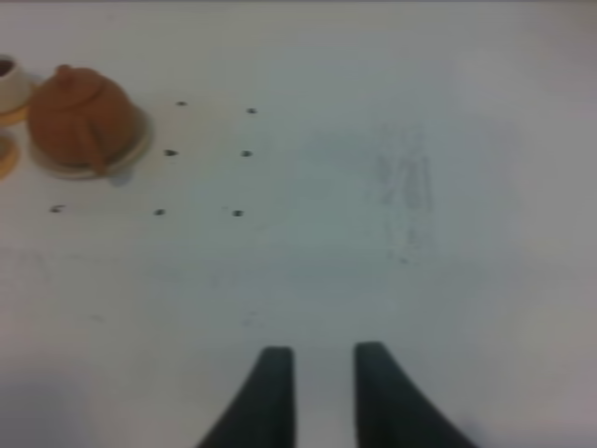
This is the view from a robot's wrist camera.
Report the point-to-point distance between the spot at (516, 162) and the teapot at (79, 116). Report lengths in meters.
0.370 metres

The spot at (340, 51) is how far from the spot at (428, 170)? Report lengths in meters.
0.189 metres

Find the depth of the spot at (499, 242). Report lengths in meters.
0.447 metres

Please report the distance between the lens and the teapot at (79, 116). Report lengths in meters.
0.465 metres

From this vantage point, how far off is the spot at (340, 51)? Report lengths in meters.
0.608 metres

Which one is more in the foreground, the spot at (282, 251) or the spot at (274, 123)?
The spot at (282, 251)

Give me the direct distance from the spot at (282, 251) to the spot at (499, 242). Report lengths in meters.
0.170 metres

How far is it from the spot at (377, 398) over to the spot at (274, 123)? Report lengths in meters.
0.466 metres

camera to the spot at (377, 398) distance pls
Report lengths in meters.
0.092 metres

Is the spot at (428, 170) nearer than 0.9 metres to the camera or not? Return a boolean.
True

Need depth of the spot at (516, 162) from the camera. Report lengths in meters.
0.499 metres

